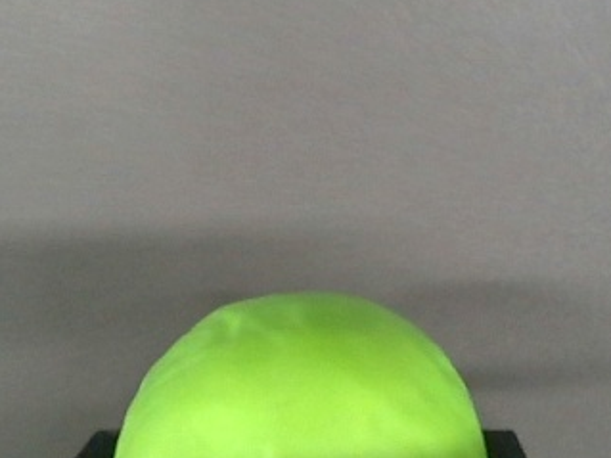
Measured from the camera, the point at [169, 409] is 12.2 centimeters away.
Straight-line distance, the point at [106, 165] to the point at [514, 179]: 12.0 centimeters.
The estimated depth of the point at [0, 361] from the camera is 23.5 centimeters.
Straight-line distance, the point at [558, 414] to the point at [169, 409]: 14.8 centimeters.
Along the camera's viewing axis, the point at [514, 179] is 21.5 centimeters out.
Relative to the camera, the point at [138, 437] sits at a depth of 12.3 centimeters.
